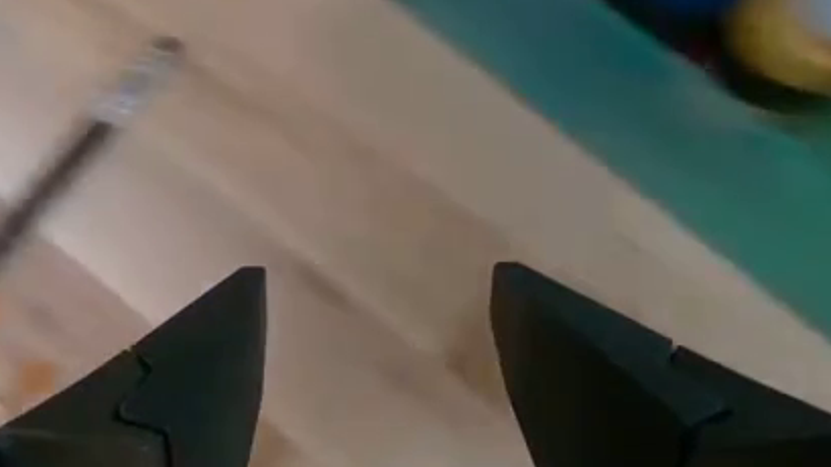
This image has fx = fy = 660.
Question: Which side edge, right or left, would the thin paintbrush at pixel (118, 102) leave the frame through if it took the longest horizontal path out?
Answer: Right.

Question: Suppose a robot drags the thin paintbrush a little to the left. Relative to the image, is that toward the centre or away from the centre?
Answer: Away from the centre.

